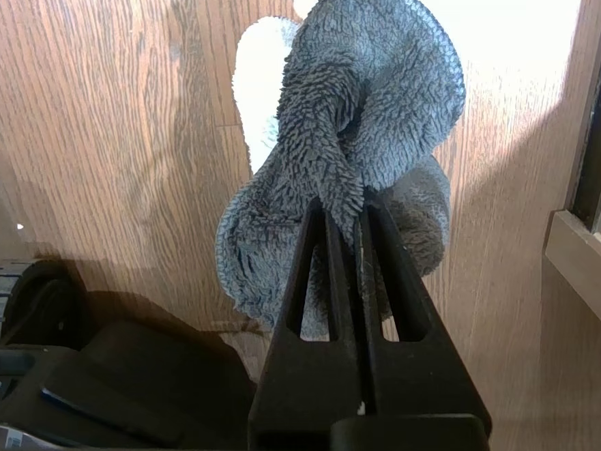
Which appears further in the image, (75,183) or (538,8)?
(75,183)

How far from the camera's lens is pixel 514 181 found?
1.553 ft

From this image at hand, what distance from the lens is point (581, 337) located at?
1.913 ft

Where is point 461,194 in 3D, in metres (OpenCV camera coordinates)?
(0.177, -0.036, 0.482)

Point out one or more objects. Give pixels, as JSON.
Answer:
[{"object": "fluffy grey cloth", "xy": [362, 95]}]

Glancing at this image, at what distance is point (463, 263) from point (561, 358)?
23.2cm

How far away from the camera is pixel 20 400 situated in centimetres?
31.7

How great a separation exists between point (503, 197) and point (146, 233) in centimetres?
40.4

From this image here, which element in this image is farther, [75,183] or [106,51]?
[75,183]

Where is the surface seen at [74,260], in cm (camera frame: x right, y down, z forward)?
(-27.0, 4.0, 52.1)

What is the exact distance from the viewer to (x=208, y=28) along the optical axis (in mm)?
402

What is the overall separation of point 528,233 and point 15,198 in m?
0.583

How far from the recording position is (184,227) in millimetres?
499

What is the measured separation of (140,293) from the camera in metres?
0.542

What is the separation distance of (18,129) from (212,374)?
13.34 inches

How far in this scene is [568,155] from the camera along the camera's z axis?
0.459m

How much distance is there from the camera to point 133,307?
55.3 cm

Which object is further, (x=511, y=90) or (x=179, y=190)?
(x=179, y=190)
